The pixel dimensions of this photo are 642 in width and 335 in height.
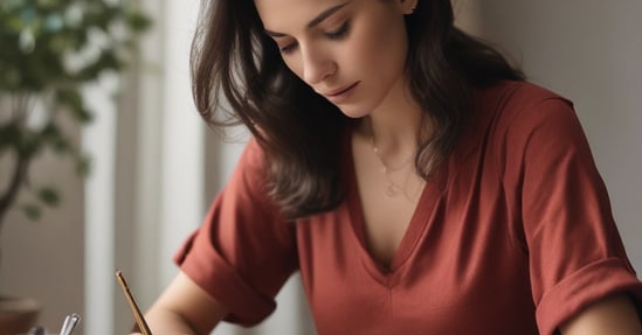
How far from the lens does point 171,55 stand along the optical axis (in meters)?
1.93

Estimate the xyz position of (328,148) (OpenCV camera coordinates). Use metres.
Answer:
(0.01, -0.03, 1.50)

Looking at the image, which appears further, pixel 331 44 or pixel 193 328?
pixel 193 328

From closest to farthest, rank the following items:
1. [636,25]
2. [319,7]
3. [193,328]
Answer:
[319,7] → [193,328] → [636,25]

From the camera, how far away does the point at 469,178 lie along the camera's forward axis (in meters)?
1.33

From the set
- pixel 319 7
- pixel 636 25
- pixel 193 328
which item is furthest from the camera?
pixel 636 25

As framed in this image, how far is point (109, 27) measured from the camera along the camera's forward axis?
70.4 inches

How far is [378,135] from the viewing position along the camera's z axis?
1.48 meters

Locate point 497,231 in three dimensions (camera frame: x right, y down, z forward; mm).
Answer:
(228, 83, 1295)

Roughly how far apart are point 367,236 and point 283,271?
0.65 feet

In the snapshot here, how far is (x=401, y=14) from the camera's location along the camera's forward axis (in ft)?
4.22

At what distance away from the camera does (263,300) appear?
5.04 ft

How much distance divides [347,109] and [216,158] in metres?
0.71

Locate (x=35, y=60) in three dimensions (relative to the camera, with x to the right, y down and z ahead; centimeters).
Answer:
(-48, -18, 168)

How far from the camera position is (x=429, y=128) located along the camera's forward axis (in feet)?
4.57

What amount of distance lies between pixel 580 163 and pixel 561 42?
77cm

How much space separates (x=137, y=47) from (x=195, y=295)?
2.08 feet

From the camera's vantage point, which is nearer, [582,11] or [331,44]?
[331,44]

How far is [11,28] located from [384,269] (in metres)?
0.75

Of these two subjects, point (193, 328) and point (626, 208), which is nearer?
point (193, 328)

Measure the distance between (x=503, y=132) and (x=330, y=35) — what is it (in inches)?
10.3

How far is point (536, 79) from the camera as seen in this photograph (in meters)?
1.96

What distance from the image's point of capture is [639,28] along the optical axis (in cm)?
182
